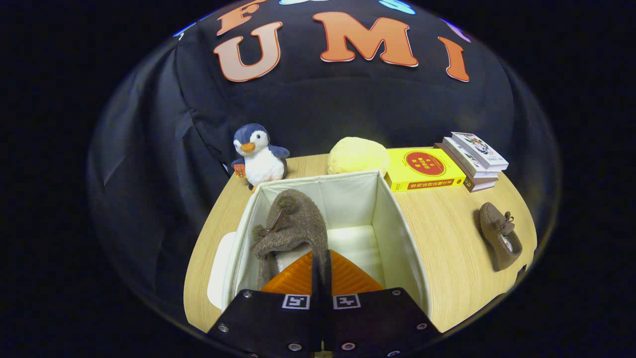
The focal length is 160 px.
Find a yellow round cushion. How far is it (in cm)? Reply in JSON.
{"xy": [357, 155], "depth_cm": 35.6}
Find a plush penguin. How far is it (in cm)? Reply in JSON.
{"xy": [259, 155], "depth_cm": 40.8}
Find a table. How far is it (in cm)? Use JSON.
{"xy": [447, 259], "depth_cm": 22.1}
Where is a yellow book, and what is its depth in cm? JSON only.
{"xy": [422, 168], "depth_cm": 40.8}
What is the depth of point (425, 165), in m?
0.418
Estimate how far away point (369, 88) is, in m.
0.468
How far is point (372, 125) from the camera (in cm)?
57.5
